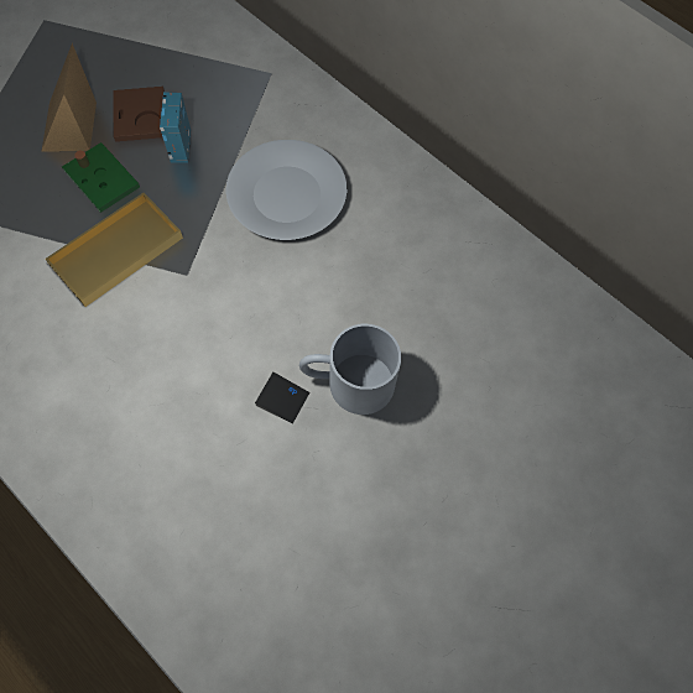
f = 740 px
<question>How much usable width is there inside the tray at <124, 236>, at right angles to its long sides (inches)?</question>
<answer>3.0 inches</answer>
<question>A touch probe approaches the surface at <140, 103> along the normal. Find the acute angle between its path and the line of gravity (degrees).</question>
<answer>0 degrees</answer>
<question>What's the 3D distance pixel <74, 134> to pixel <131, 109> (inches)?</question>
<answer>3.8 inches</answer>
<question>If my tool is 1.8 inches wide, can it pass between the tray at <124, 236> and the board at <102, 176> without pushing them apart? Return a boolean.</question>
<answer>false</answer>
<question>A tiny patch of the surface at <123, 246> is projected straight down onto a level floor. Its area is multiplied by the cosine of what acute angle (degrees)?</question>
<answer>0 degrees</answer>
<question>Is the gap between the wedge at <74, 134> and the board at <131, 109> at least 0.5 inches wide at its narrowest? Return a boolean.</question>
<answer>true</answer>
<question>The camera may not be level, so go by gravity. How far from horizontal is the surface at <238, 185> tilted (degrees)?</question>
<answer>21 degrees</answer>
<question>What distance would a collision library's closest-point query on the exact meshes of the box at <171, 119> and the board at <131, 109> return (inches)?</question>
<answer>0.4 inches</answer>
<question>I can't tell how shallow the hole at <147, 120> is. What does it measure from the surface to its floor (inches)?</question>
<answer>0.3 inches</answer>
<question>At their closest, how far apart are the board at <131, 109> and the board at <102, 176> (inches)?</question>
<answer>0.7 inches</answer>
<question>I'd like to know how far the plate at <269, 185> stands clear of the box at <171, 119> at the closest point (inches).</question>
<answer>2.7 inches</answer>
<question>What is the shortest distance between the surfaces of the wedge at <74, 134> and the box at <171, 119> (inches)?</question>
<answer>4.6 inches</answer>
